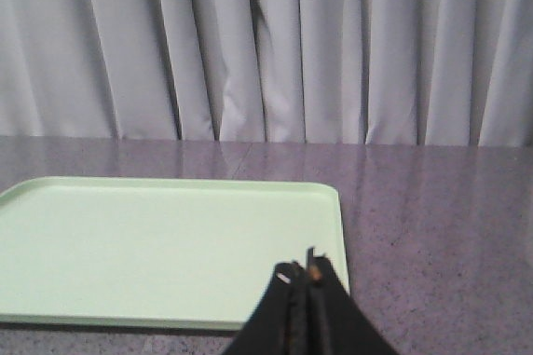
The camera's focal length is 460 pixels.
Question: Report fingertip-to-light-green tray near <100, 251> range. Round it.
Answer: Approximately 0.35 metres

